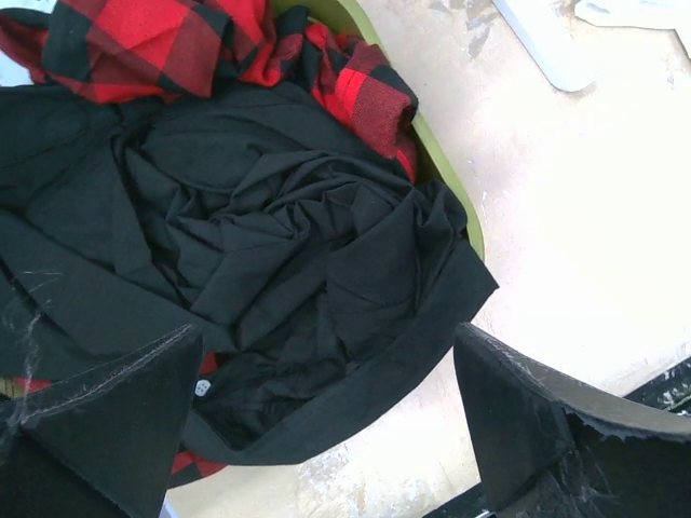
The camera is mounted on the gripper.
[request] How far forward along the gripper's pointing direction does the green basket at pixel (343, 16) sit relative to the gripper's fingertips? In inches, please. Roughly is fine. Tell me briefly.
[reply] The green basket at pixel (343, 16): 8 inches.
[request] How far forward along the gripper's pointing direction does the black garment at pixel (235, 216) sit relative to the gripper's fingertips? In inches, please. Roughly is fine. Tell me briefly.
[reply] The black garment at pixel (235, 216): 4 inches.
[request] does the tool need to go right to center on the black garment at pixel (235, 216)
Write 1 for yes and 0 for no.
[reply] 0
[request] Is the arm lined up on the green basket at pixel (343, 16), give or take 0.7 inches? Write 1 for yes and 0 for no.
[reply] 0
